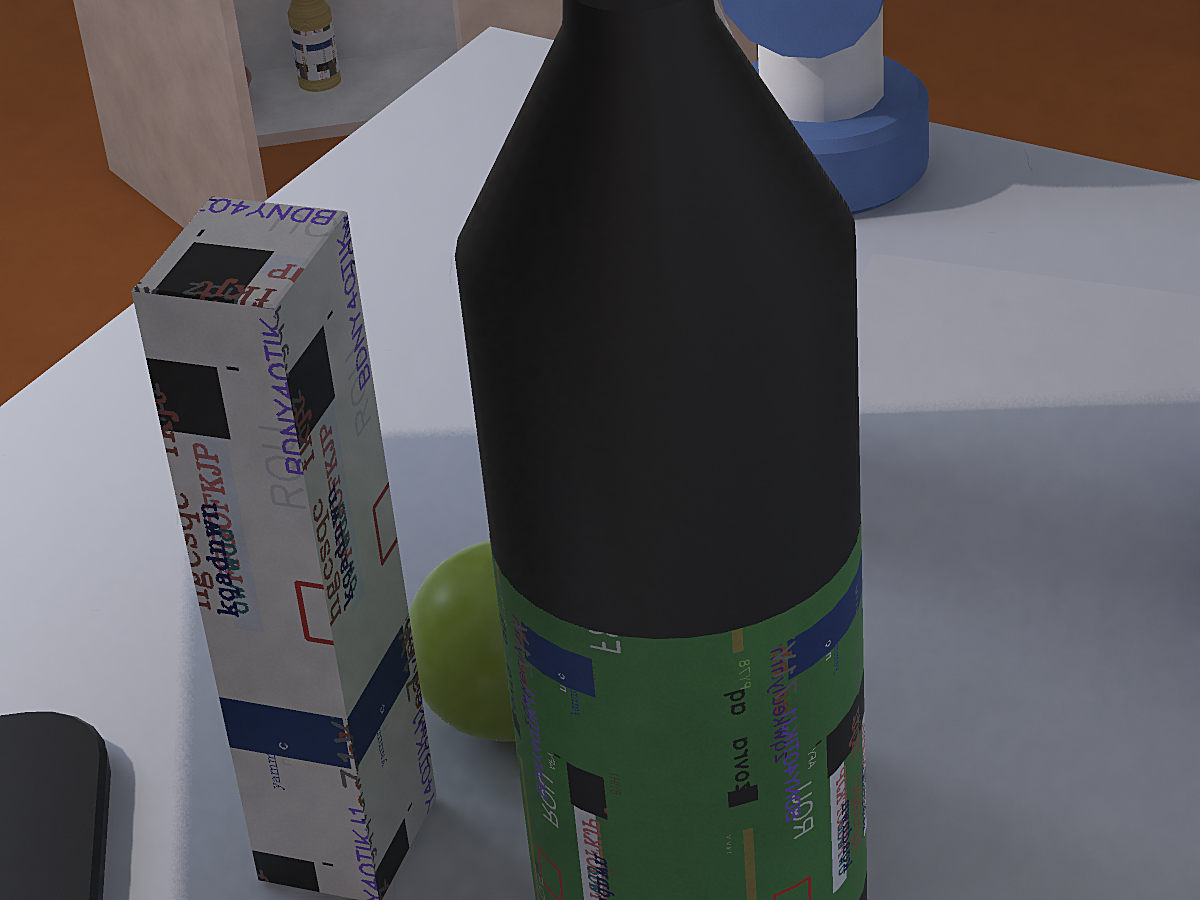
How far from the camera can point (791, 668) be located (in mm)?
586

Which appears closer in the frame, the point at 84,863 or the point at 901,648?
the point at 84,863

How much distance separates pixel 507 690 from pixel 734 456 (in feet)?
0.714

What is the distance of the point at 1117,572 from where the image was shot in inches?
32.24

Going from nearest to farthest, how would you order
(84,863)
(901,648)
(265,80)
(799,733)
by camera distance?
(799,733) → (84,863) → (901,648) → (265,80)

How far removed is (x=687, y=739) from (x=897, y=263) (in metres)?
0.422

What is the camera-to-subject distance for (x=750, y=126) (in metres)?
0.528

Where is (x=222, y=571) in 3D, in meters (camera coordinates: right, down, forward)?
(-0.098, 0.032, 0.665)

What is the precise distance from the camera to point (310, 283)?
62.4cm

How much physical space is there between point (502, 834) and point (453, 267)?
0.315 meters

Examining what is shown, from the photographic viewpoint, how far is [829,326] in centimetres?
54.4

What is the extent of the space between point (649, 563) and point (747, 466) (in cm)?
3.2

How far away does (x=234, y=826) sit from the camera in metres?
0.756

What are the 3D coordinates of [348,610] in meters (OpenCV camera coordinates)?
(-0.066, 0.042, 0.674)

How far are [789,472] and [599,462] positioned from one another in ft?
0.139

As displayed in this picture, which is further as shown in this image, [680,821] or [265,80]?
[265,80]

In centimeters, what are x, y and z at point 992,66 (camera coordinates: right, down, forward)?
(44.7, -43.7, 291.4)

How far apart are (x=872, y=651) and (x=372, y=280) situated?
294 mm

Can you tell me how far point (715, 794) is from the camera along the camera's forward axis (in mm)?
599

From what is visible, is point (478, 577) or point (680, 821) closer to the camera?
point (680, 821)

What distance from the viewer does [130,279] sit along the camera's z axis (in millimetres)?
2678

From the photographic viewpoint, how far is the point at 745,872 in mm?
616

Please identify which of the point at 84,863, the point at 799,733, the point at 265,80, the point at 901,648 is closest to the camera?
the point at 799,733
